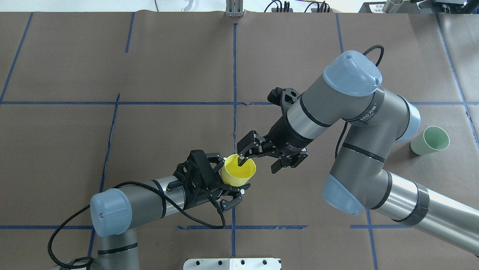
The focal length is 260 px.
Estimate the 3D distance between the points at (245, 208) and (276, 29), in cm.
68.4
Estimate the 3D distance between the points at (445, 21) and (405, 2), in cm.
17.1
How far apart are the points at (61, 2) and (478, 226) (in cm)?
161.7
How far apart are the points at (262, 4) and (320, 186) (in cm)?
85.9
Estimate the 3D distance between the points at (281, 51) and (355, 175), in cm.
65.7
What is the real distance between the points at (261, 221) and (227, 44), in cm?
63.9
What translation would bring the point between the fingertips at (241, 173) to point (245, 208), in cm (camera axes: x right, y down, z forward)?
1.2, 12.3, 12.6
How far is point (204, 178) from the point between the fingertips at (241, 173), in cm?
18.6
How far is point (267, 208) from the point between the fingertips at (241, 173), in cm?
19.3
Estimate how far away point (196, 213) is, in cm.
76.7
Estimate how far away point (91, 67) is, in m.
0.94
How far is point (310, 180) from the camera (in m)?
0.81
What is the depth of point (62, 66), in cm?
94.0
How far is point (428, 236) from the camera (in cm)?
75.3
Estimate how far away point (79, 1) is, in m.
1.20
